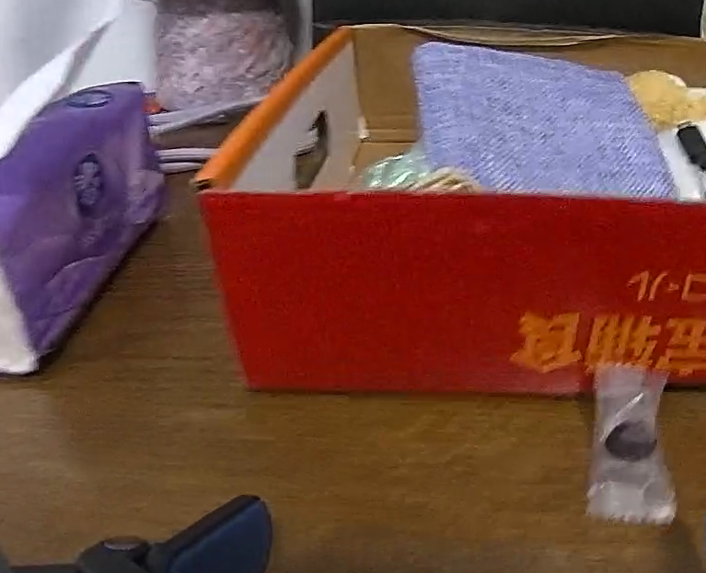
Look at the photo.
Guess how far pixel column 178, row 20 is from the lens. 0.465 m.
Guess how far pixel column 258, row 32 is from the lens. 0.478 m.
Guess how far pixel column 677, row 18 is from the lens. 0.385 m.
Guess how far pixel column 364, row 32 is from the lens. 0.372 m.
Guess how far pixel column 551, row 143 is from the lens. 0.247 m.
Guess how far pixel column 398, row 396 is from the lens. 0.215 m.
